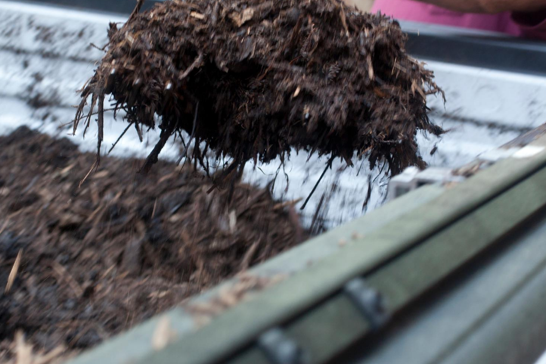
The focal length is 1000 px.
Can you tell how far the wood chip @ (14, 272) is from the camera? Tell me briefly. -> Somewhere near 1130 mm.
How far away from the viewer does the scoop of mulch @ (265, 78) sit? Tell me briefly. -> Approximately 1060 mm.
distance camera the surface at (210, 36)
Tell me briefly. -> The surface at (210, 36) sits about 1061 mm away.
